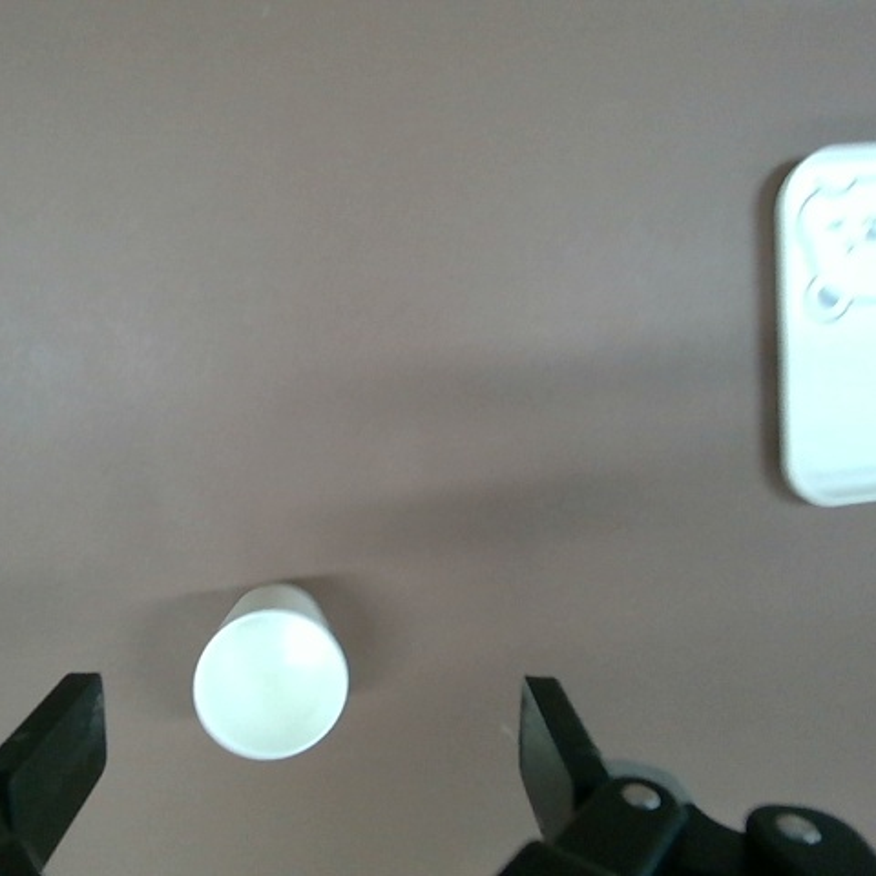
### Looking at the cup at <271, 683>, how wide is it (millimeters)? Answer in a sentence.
The width across the cup at <271, 683> works out to 74 millimeters.

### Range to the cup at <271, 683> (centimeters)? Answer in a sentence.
In camera coordinates, the cup at <271, 683> has a depth of 34.9 centimeters.

